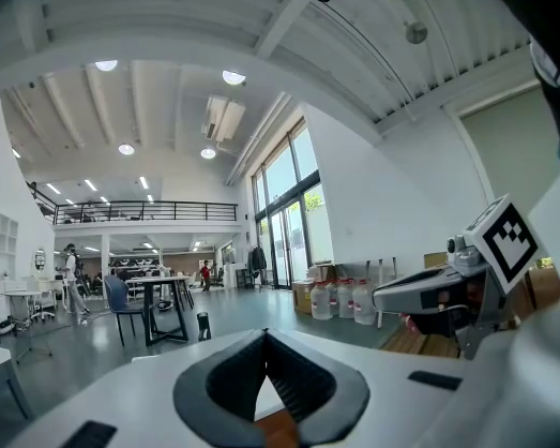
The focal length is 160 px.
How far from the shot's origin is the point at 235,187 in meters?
7.12

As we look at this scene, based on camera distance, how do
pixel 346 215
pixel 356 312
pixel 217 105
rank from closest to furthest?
pixel 356 312 → pixel 346 215 → pixel 217 105

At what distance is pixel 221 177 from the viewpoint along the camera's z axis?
22.383 feet

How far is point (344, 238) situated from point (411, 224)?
107.2cm

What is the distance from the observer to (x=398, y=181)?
6.416 ft

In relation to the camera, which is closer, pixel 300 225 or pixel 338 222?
pixel 338 222

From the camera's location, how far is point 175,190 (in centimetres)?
576.9

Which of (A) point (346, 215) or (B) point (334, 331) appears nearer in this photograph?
(B) point (334, 331)

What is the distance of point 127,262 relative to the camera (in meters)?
4.14

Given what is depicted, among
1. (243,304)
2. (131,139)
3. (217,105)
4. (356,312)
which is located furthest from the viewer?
(131,139)

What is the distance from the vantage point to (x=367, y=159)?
2.32 m

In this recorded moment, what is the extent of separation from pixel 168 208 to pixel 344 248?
6.17m

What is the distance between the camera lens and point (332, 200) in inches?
113.78

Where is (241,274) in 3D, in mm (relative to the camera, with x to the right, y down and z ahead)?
(-1467, 1946, 5873)

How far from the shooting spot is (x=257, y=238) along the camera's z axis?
19.064 feet

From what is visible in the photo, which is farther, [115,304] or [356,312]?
[356,312]

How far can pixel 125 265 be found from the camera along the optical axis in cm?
406.5

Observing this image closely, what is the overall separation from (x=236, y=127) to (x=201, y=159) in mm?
2627

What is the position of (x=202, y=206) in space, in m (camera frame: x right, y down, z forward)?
(-3.097, -0.782, 6.161)

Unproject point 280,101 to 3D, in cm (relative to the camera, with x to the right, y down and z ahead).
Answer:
(6.5, -311.5, 371.5)

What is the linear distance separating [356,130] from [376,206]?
1066 millimetres

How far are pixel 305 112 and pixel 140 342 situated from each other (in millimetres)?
4963

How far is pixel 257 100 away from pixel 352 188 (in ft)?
12.10
